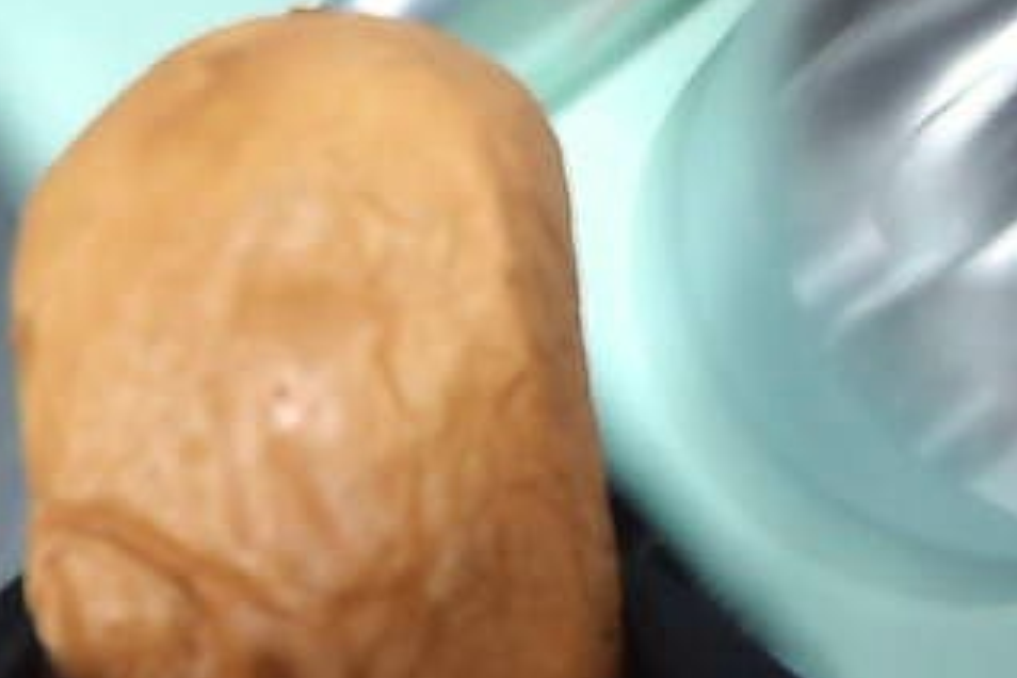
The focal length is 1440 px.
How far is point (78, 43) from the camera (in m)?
0.313
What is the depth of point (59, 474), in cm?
10.8
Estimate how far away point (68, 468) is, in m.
0.107
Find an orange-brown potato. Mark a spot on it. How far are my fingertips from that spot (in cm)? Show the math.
Where the fingertips would meet: at (343, 609), depth ≈ 12.3 cm
Orange-brown potato: at (324, 580), depth ≈ 9.8 cm
Forward = object depth - fingertip depth = 9.8 - 12.3 = -2.5 cm
Right of the fingertips ≈ -0.2 cm
Down from the fingertips ≈ -0.8 cm
Straight-line distance = sqrt(forward^2 + right^2 + down^2) = sqrt((-2.5)^2 + (-0.2)^2 + (-0.8)^2) = 2.6 cm
